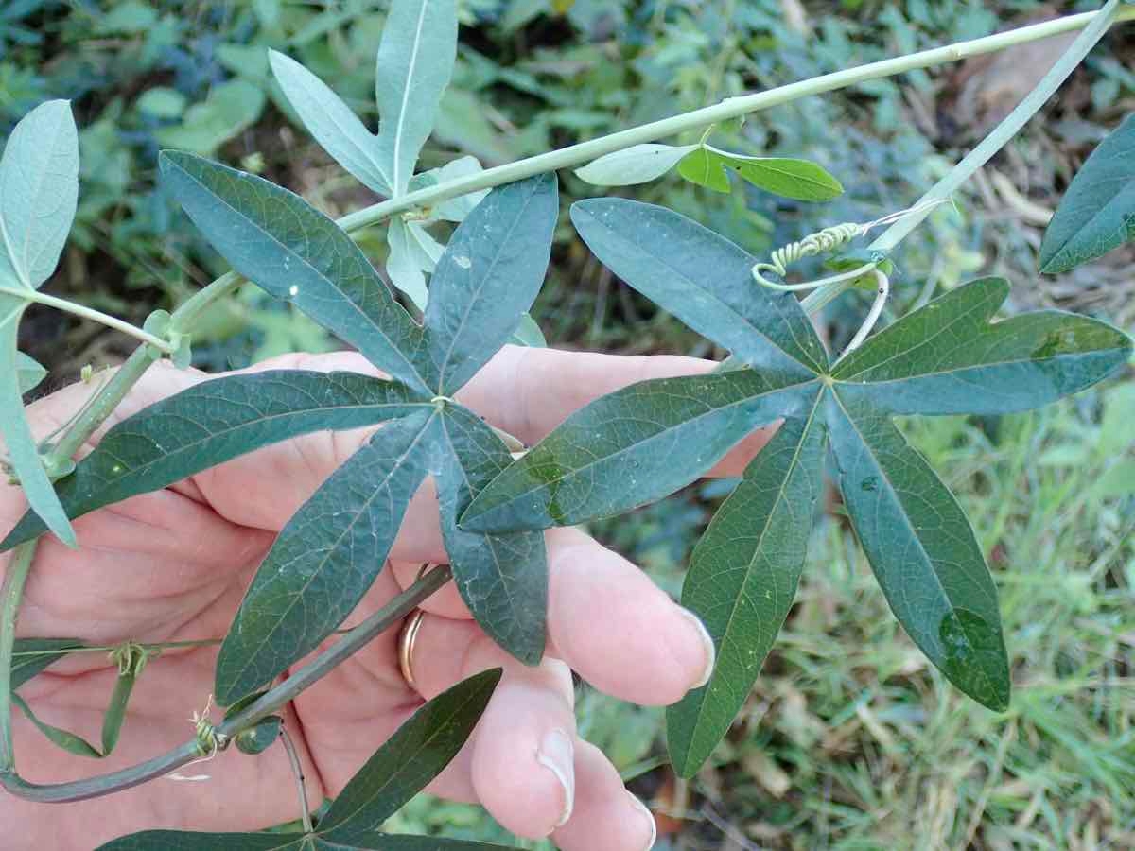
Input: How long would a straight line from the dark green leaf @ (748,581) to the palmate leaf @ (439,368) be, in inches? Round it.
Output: approx 2 inches
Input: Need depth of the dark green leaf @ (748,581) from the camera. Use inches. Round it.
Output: About 10 inches from the camera.
